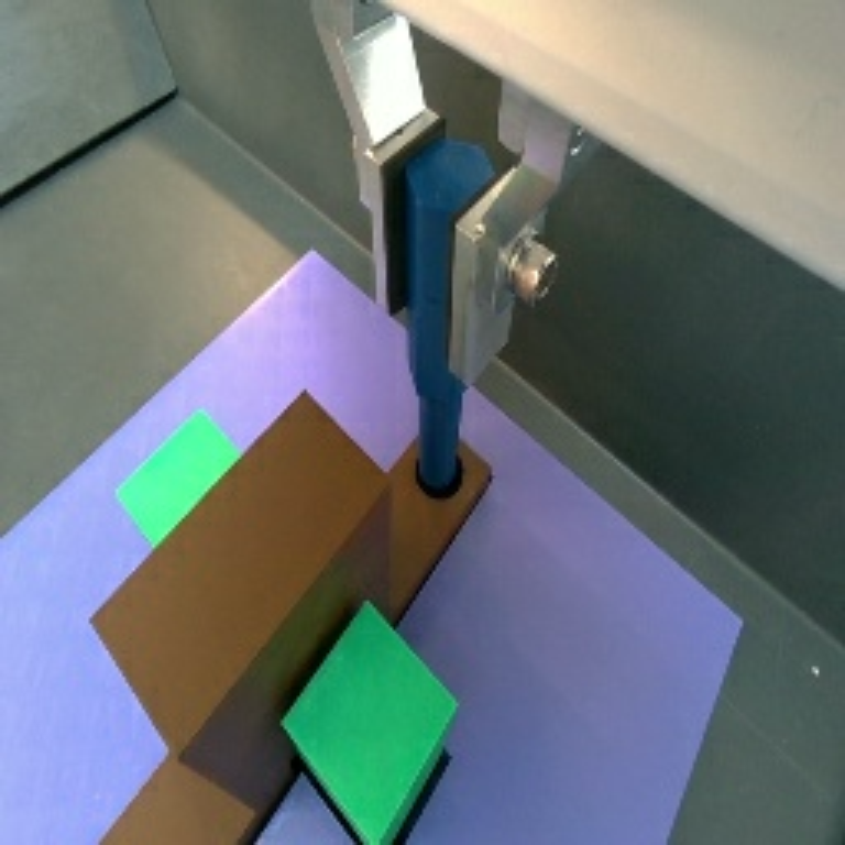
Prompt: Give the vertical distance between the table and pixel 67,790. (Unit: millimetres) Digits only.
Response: 54

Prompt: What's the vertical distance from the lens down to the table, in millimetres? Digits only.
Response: 239

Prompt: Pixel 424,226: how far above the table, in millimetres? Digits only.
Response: 155

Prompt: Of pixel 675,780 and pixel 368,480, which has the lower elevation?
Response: pixel 675,780

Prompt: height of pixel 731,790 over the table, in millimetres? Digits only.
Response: 0

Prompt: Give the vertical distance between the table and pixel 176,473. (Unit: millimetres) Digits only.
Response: 109

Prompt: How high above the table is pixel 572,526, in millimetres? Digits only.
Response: 54

